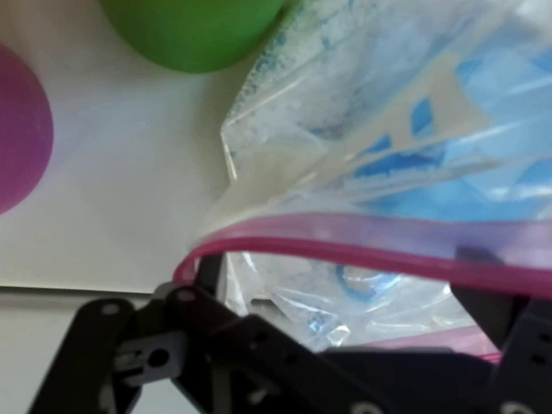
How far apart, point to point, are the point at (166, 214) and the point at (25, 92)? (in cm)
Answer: 7.2 centimeters
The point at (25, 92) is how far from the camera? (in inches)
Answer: 5.7 inches
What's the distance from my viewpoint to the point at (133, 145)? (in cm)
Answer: 17.8 centimeters
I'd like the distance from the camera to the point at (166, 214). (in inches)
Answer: 7.4 inches
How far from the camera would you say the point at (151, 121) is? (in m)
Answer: 0.179 meters
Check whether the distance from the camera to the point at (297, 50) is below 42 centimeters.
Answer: Yes
